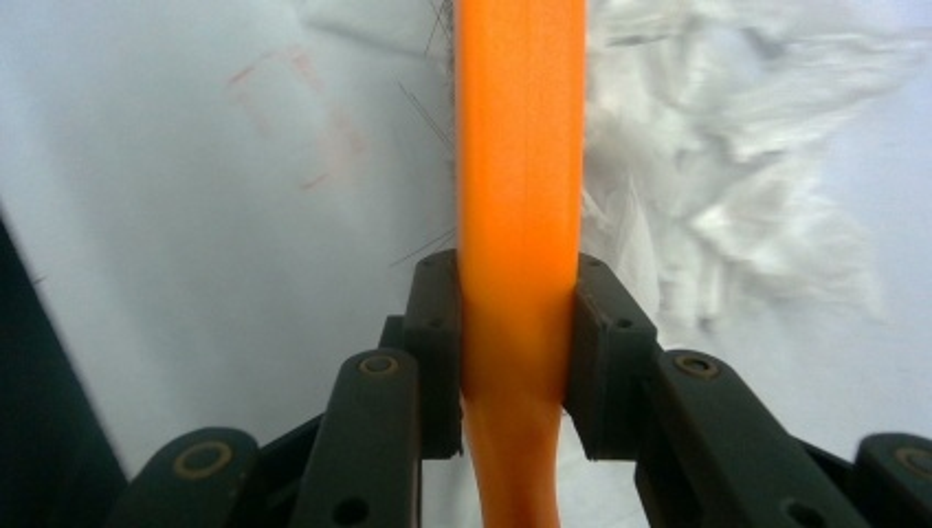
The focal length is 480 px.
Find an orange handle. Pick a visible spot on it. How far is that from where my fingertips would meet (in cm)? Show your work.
Where the fingertips would meet: at (503, 291), depth ~ 11.2 cm
Orange handle: at (519, 36), depth ~ 8.0 cm
Ahead = object depth - fingertip depth = 8.0 - 11.2 = -3.2 cm
Right of the fingertips ~ 0.0 cm
Down from the fingertips ~ -4.5 cm
Straight-line distance = sqrt(ahead**2 + right**2 + down**2) = sqrt((-3.2)**2 + 0.0**2 + (-4.5)**2) = 5.5 cm
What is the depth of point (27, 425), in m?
0.155
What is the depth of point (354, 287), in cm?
15.8
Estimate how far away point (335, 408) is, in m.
0.062
